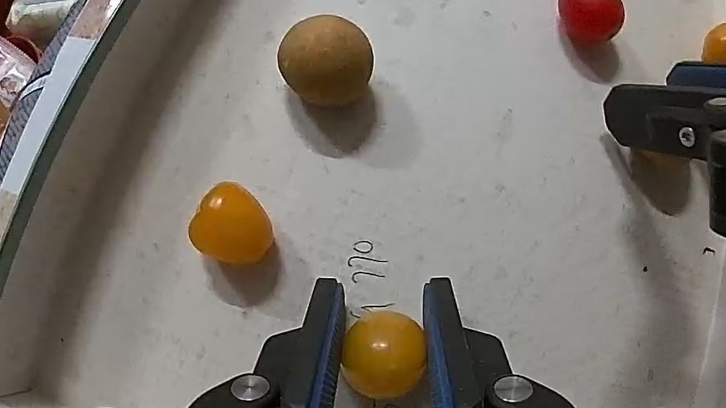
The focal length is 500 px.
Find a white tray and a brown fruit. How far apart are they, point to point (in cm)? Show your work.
White tray: at (481, 169), depth ≈ 14.4 cm
Brown fruit: at (323, 56), depth ≈ 12.8 cm
Offset in the image plane ≈ 5.3 cm
Depth offset = 14.4 - 12.8 = 1.6 cm
Total distance = sqrt(offset in the image plane^2 + depth offset^2) = sqrt(5.3^2 + 1.6^2) = 5.5 cm
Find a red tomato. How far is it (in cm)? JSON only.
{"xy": [592, 13], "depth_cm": 14.6}
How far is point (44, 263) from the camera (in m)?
0.12
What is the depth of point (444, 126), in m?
0.15
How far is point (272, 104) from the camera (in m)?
0.15
